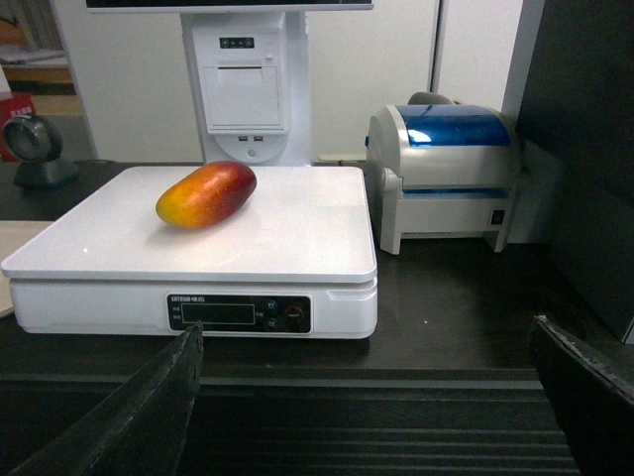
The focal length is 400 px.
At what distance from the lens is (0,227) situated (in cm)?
61.0

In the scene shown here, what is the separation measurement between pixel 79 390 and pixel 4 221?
0.390m

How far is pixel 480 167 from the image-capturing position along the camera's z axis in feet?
1.601

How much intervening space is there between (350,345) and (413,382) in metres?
0.070

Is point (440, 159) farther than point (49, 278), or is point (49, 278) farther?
point (440, 159)

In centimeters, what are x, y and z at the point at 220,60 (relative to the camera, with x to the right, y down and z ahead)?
(-14.7, -26.2, 56.0)

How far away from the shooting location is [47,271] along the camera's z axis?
36.0 cm

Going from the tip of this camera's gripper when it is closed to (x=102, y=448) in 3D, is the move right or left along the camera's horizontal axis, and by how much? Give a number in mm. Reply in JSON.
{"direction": "left", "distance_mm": 44}

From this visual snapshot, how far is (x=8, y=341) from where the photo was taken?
0.402 m

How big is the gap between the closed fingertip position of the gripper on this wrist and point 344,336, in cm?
28.5

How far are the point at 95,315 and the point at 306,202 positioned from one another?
253mm

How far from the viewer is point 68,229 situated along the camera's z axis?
1.402 feet

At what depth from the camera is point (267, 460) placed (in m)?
0.431

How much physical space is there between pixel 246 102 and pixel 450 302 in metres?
0.403

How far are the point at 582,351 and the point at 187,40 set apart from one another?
62.7cm

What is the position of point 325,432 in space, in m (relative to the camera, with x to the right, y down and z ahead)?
(0.001, 0.194, 0.410)

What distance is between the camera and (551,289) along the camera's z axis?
1.572 feet

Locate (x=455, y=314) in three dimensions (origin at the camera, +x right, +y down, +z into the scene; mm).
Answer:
(146, 77, 443)

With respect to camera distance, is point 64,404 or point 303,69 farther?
point 303,69

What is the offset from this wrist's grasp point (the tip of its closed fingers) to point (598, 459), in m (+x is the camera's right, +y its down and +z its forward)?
(0.045, 0.019, -0.024)

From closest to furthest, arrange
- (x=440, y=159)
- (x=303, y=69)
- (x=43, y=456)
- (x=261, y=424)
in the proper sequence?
(x=43, y=456)
(x=261, y=424)
(x=440, y=159)
(x=303, y=69)

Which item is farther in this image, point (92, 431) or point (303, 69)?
point (303, 69)

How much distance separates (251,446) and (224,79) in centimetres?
48.3

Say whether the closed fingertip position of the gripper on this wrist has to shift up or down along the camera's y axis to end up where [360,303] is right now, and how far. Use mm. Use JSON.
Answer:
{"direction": "down", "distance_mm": 31}

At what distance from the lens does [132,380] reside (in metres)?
0.076

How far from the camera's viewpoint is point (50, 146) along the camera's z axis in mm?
731

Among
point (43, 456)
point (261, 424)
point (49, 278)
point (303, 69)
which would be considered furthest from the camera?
point (303, 69)
